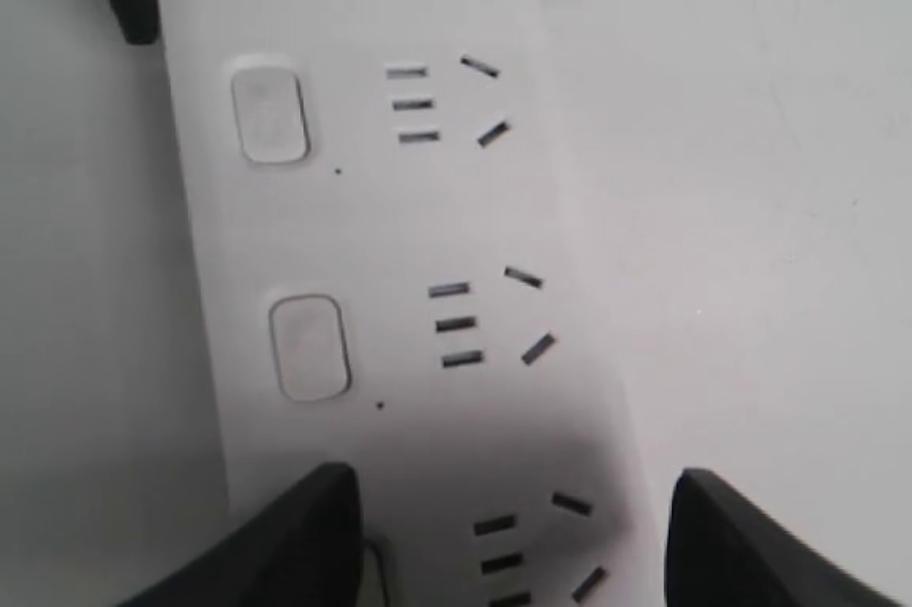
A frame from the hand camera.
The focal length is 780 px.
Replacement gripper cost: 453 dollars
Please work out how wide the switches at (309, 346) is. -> 1.1 cm.
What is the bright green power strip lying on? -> The strip is white, and it's on a pale surface.
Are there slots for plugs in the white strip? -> Yes, the strip has several groups of plug slots.
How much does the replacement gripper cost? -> The replacement gripper costs 453 dollars.
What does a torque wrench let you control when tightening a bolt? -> How much turning force is applied
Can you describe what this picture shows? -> A white power strip with sockets and rounded buttons lies on a pale surface, with dark gripper fingers at the bottom of the view.
